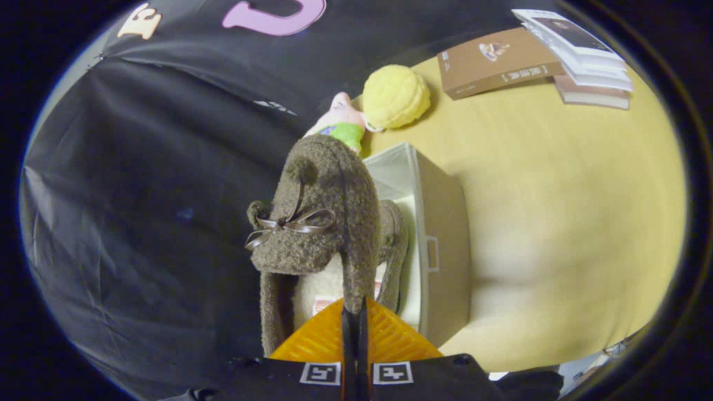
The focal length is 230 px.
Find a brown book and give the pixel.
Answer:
[500, 60]

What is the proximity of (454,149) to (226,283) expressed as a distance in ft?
2.44

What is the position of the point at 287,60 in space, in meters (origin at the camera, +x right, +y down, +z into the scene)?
(-0.263, -0.621, 0.685)

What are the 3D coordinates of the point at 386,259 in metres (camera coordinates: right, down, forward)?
(0.048, 0.110, 0.359)

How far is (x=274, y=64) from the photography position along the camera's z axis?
2.278 feet

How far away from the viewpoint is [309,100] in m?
0.90

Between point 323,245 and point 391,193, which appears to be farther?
point 391,193

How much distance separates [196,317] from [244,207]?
1.484ft

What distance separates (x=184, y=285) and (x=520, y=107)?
96.9cm

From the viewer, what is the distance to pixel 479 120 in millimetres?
379

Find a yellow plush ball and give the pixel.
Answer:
[395,96]

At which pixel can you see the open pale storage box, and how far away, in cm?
[445, 233], 25.8 cm

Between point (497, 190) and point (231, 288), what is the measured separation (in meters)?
0.76

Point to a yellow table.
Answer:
[569,219]

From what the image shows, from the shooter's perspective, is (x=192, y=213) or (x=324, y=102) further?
(x=324, y=102)

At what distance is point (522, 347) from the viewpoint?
7.83 inches

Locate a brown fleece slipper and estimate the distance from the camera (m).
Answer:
(318, 213), 0.138 m

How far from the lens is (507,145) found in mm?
327

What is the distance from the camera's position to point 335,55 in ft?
2.23

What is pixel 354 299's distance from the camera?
11.9 cm

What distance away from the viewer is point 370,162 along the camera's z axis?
0.30 m

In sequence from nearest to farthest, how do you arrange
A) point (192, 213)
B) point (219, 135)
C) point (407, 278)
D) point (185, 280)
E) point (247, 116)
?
point (407, 278) → point (185, 280) → point (192, 213) → point (219, 135) → point (247, 116)
